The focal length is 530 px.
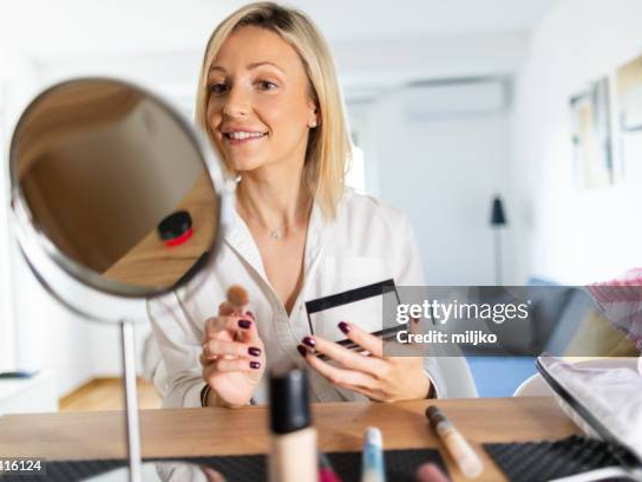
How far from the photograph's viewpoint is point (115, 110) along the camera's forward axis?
1.21 ft

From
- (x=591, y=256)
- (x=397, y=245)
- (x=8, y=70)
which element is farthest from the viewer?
(x=8, y=70)

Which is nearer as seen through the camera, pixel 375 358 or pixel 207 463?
pixel 207 463

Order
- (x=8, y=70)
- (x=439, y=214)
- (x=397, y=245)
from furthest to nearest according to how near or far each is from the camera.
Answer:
(x=439, y=214), (x=8, y=70), (x=397, y=245)

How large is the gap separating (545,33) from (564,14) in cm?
30

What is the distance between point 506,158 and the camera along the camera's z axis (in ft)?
11.9

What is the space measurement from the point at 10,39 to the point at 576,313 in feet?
9.89

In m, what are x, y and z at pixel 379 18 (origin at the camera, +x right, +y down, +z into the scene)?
(0.31, -1.18, 2.79)

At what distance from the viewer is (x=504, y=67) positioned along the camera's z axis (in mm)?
3254

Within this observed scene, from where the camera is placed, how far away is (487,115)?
3602 millimetres

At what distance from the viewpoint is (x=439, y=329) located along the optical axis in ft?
2.21

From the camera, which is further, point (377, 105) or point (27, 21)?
point (377, 105)

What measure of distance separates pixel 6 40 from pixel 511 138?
3098 millimetres

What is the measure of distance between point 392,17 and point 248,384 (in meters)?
2.61

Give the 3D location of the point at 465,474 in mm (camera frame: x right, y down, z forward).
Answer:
(111, 180, 408)

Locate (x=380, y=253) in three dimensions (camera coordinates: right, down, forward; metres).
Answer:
(0.10, 0.02, 0.93)

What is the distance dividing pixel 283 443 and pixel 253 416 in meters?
0.27

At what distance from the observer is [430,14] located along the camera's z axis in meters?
2.76

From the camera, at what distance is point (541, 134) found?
2.99 metres

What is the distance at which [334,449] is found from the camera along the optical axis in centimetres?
47

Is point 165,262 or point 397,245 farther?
point 397,245

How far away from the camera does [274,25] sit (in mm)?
825

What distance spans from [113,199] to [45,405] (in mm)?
1906
